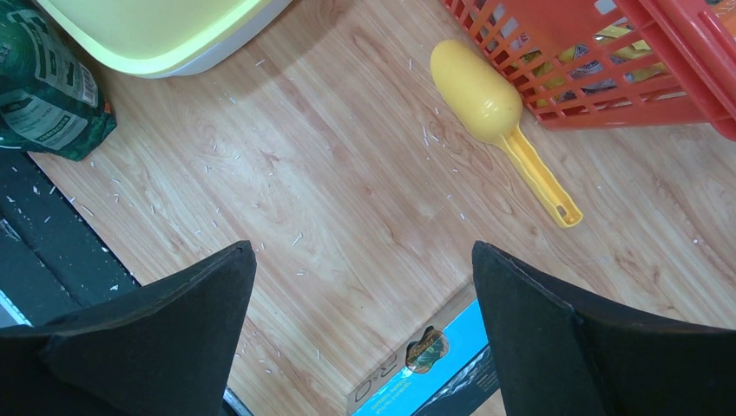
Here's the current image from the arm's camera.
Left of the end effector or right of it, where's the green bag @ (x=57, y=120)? left
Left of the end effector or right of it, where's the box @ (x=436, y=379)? right
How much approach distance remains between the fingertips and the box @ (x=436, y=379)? about 2.0 centimeters
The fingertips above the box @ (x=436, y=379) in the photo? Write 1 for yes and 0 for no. 1
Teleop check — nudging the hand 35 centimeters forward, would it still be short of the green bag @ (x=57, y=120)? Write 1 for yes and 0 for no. 0
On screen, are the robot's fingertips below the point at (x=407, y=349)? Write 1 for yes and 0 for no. 0
